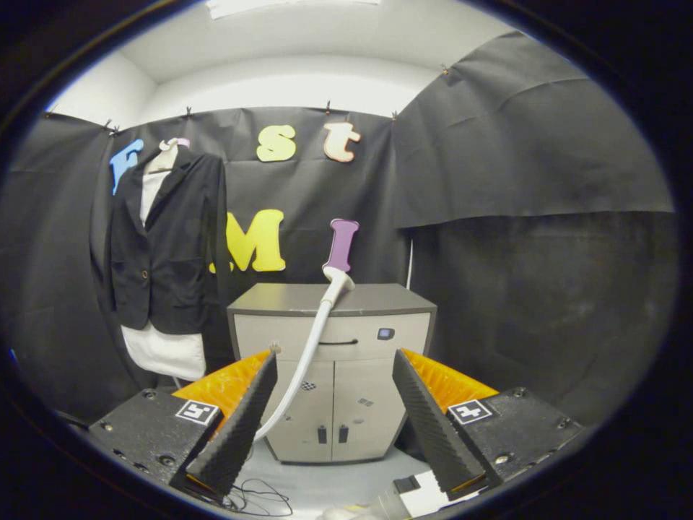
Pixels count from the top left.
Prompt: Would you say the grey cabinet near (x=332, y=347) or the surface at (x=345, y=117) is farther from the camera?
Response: surface at (x=345, y=117)

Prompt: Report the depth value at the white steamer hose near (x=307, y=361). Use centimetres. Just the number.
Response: 44.2

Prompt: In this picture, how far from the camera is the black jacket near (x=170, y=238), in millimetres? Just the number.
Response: 521

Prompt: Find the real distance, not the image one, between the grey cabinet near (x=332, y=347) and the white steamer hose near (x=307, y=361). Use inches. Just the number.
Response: 4.5

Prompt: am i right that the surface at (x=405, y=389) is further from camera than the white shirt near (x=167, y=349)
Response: nope

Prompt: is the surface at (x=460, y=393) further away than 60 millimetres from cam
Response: yep

